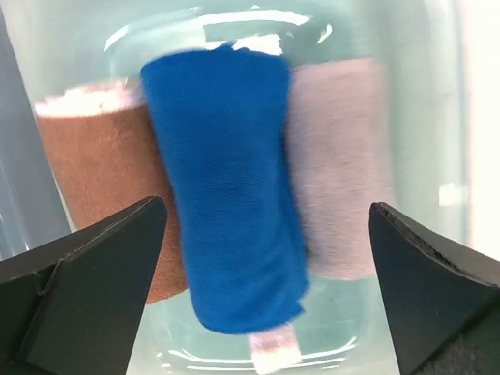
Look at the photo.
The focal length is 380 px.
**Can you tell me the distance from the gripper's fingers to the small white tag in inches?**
4.4

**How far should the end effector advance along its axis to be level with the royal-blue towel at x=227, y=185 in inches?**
1.5

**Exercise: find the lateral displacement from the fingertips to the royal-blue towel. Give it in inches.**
left: 0.9

